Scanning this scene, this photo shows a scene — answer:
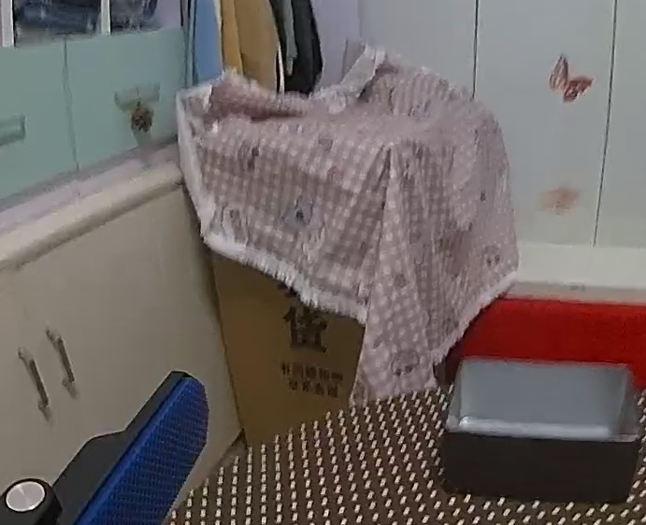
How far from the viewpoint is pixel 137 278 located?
1083mm

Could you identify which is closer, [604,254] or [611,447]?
[611,447]

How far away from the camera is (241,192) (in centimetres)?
115.3

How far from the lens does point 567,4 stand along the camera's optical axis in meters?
1.424

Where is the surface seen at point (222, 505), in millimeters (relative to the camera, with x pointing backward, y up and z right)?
(-430, -193, -86)

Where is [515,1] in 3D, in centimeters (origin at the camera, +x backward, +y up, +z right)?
(-148.1, 75.7, 53.6)

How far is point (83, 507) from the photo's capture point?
79 millimetres

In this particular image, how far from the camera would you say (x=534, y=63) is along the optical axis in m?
1.530

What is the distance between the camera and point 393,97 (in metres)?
1.518

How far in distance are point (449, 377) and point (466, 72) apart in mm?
904

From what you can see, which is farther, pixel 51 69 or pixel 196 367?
pixel 196 367

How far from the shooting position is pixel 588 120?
1.531 m

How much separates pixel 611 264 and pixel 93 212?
134.1 cm

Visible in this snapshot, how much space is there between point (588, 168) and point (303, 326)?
990 mm

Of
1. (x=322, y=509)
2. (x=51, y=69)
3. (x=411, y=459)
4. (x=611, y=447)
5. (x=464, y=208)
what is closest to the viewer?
(x=611, y=447)

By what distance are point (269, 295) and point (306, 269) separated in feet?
0.627

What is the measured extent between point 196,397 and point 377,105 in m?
1.526

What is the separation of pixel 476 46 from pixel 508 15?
0.134 m

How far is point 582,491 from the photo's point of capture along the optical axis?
0.378m

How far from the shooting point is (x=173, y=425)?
107mm

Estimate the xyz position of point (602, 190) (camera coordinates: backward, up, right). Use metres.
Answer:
(-1.589, 0.214, 0.838)

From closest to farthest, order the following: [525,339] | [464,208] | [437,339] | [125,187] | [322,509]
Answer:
[322,509] < [125,187] < [437,339] < [464,208] < [525,339]

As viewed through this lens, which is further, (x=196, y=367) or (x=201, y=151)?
(x=196, y=367)
